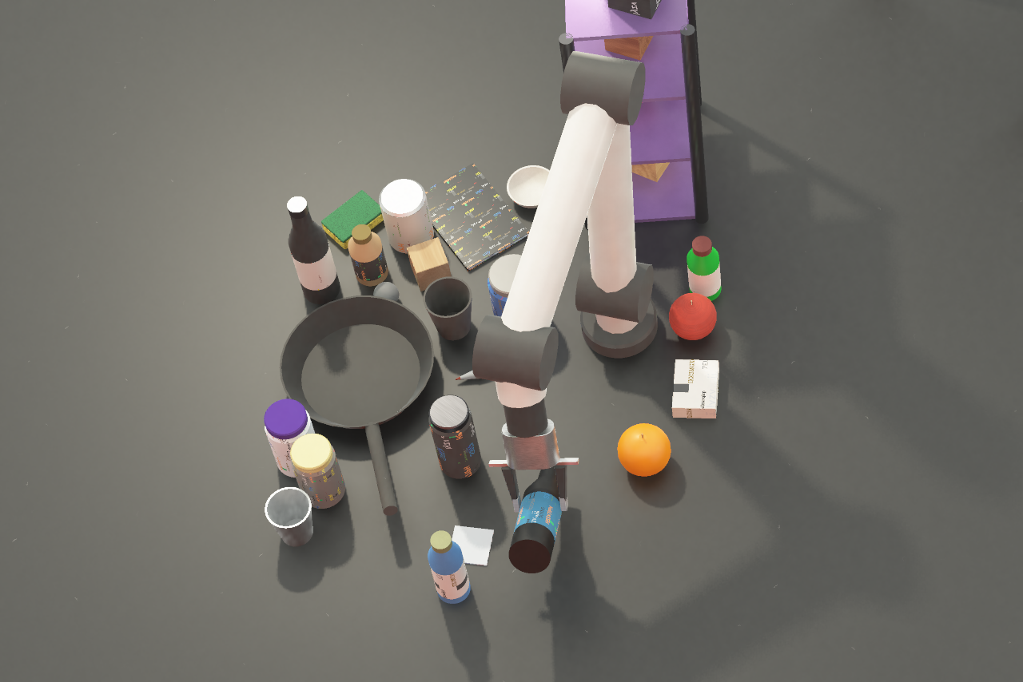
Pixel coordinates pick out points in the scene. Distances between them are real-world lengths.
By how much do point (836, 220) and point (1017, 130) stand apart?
33.4 cm

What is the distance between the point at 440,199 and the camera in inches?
170.13

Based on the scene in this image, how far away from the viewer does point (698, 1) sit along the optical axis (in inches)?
177.02

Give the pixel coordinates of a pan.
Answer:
(359,370)

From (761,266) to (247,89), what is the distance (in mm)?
934

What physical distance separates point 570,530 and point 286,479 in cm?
44.6

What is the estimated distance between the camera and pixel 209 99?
14.740 feet

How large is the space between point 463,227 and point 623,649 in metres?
0.789

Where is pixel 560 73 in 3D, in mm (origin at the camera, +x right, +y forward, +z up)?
(81, 4446, 444)

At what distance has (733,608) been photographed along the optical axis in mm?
3886

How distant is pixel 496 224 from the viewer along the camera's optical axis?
14.051 feet

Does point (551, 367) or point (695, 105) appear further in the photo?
point (695, 105)

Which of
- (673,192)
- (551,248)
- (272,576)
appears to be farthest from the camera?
(673,192)

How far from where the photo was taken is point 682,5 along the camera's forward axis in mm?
3887

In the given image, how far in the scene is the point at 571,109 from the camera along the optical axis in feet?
12.229

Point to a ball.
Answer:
(387, 291)

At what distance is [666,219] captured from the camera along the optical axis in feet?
13.979

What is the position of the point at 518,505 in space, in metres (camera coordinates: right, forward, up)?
(0.010, 3.877, -0.238)

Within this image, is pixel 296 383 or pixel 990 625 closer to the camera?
pixel 990 625
